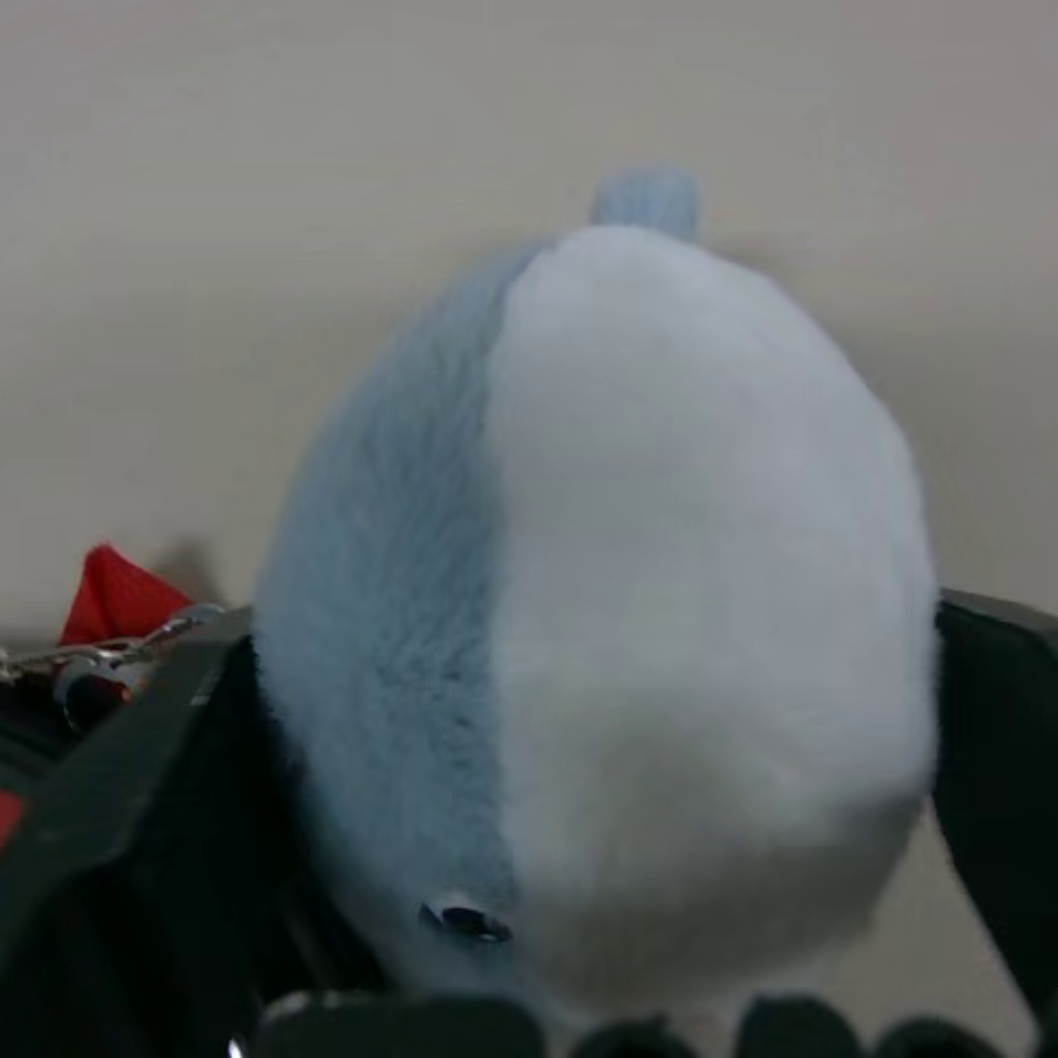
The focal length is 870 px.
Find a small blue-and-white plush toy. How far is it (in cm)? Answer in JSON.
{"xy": [594, 607], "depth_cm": 6.8}
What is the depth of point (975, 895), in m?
0.083
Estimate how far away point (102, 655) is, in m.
0.114
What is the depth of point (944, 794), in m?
0.087
